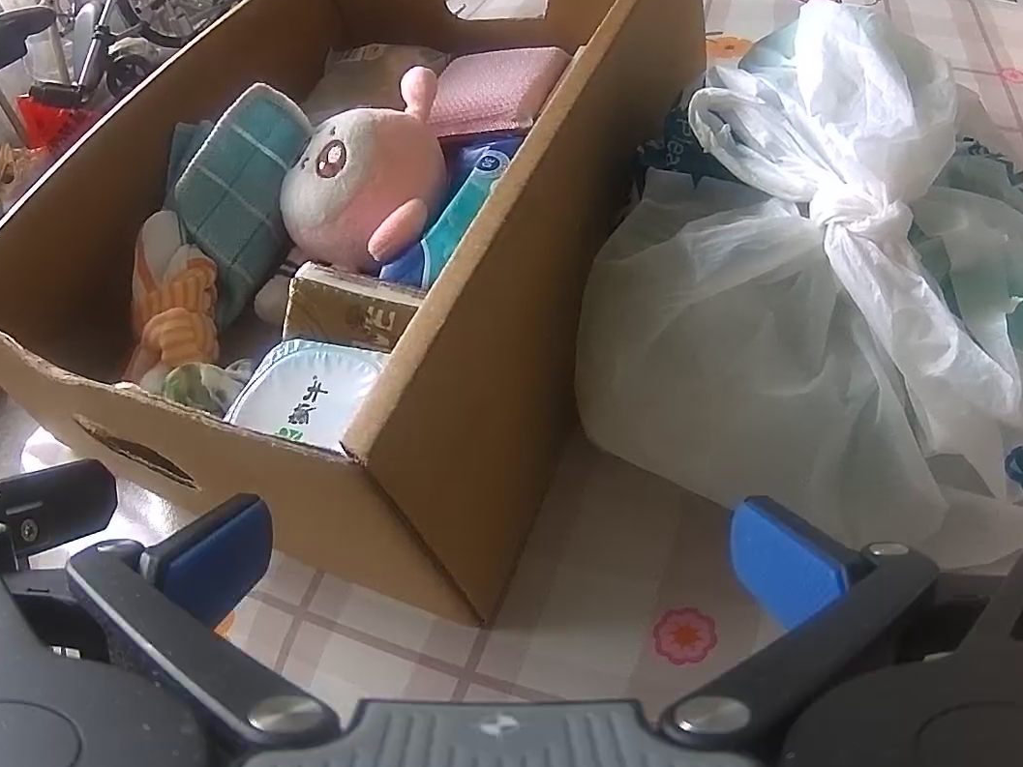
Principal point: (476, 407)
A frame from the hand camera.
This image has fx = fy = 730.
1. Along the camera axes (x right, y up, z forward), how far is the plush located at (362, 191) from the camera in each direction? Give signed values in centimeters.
-6.3, 6.5, 33.1
